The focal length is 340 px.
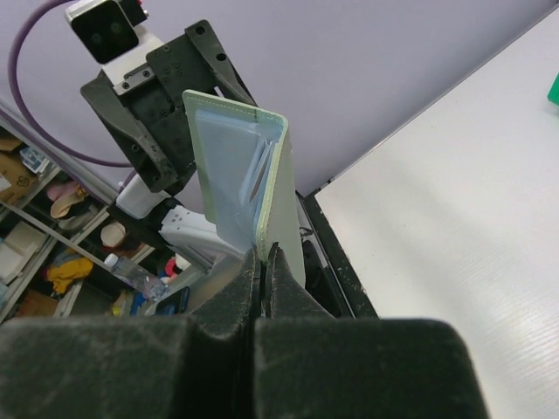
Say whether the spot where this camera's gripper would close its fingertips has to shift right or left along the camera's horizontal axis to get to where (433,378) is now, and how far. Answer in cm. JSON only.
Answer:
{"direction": "right", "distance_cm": 2.0}

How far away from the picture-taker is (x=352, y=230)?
2.072 feet

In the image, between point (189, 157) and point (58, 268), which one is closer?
point (189, 157)

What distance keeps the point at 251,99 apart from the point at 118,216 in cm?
46.7

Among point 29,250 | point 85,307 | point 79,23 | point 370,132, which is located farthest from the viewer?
point 85,307

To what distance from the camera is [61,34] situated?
587 mm

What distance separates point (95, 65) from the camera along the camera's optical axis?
61.8 centimetres

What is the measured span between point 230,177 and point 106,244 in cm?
242.5

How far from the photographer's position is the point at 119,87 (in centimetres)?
27.4

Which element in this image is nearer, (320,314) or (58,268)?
(320,314)

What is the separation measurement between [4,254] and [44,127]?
1908 mm

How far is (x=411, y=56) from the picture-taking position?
0.719m

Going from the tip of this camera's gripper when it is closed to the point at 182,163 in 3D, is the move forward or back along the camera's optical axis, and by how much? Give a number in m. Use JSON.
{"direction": "forward", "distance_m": 0.142}

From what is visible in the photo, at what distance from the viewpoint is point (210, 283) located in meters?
0.834

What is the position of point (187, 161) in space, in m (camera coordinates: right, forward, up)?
(-0.080, 0.292, 0.042)

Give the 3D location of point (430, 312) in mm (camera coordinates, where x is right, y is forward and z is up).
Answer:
(191, 440, -130)

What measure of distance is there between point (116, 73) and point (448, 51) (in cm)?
70.2

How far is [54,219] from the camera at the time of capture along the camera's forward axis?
2.266m

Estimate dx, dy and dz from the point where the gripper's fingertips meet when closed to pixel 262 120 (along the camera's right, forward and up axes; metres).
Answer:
(-0.004, 0.028, 0.067)

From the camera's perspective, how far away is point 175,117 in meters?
0.288

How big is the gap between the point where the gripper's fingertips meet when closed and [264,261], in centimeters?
2.2

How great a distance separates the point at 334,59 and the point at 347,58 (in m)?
0.028

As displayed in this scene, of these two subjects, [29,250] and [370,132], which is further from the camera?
[29,250]

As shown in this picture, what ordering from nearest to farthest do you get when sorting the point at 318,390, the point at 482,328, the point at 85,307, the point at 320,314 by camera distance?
the point at 318,390, the point at 320,314, the point at 482,328, the point at 85,307

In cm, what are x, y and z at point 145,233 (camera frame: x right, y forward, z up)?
(-24.9, 62.4, -4.0)

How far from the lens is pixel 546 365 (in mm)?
332

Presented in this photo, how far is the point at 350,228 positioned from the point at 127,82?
0.462 meters
